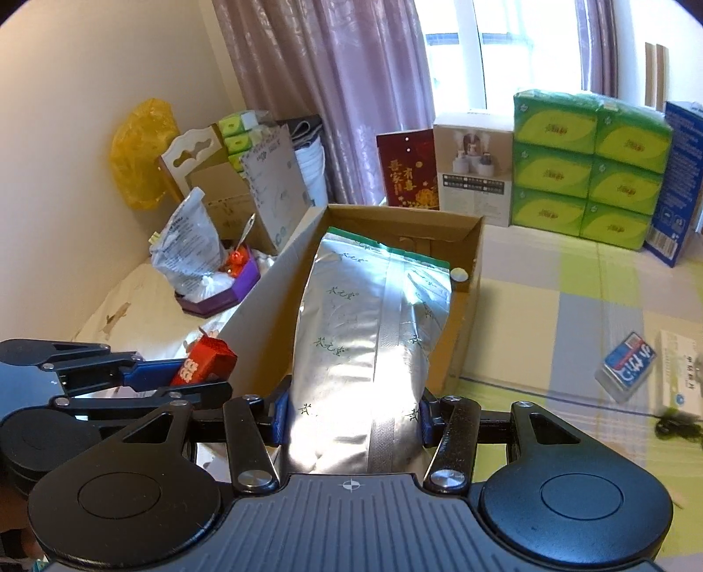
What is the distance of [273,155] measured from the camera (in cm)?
110.6

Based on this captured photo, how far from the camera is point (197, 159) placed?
1.170 metres

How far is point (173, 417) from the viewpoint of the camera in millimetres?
78

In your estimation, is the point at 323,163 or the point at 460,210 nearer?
the point at 460,210

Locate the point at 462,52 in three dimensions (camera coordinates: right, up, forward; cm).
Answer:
(51.0, 114.8, 111.0)

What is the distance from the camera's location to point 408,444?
10.0 cm

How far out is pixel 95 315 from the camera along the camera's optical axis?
1.145 meters

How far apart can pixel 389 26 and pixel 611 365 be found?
4.641 ft

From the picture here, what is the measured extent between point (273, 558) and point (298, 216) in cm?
135.6

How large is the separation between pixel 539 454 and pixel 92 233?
159.2 centimetres

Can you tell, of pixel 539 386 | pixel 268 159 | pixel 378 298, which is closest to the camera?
pixel 378 298

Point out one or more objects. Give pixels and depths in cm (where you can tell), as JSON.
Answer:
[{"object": "red candy packet", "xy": [202, 363], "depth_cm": 17.7}, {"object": "silver foil bag", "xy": [374, 335], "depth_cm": 12.1}, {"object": "cardboard box", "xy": [466, 317]}, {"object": "tabletop", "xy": [549, 317], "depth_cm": 37.8}]

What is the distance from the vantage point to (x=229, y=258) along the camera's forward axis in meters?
1.048

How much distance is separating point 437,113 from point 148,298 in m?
1.451

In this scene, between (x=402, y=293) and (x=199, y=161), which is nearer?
(x=402, y=293)

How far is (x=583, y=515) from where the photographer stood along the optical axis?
3.8 centimetres

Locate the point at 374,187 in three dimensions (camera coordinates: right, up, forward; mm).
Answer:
(124, 601, 1628)

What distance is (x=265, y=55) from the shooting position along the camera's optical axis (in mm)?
1293
